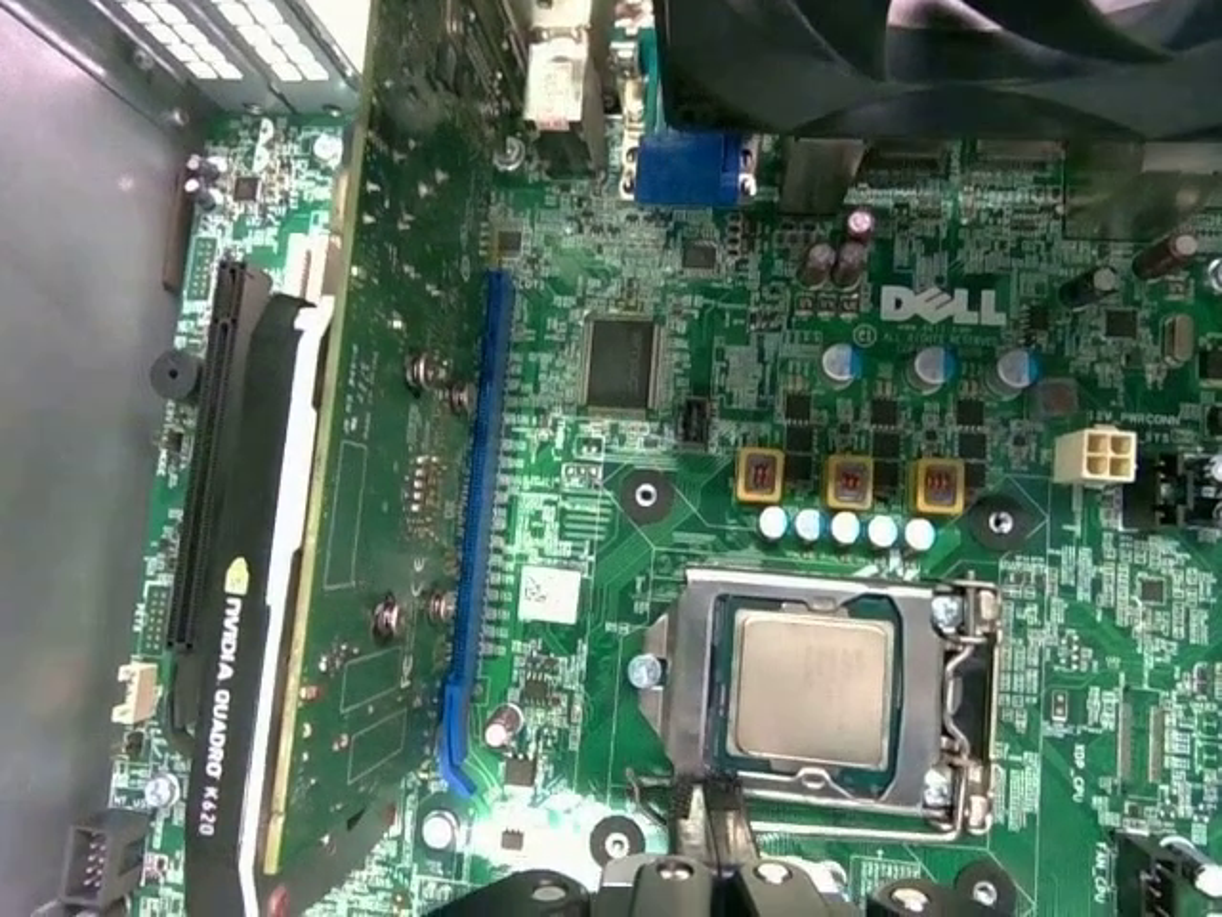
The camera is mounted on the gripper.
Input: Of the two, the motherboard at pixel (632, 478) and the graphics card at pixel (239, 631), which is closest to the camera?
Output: The graphics card
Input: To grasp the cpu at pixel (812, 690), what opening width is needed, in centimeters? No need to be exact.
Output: 3 centimeters
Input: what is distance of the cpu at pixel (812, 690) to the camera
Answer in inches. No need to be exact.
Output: 6 inches
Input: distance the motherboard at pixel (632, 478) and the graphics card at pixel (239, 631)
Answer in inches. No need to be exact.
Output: 3 inches
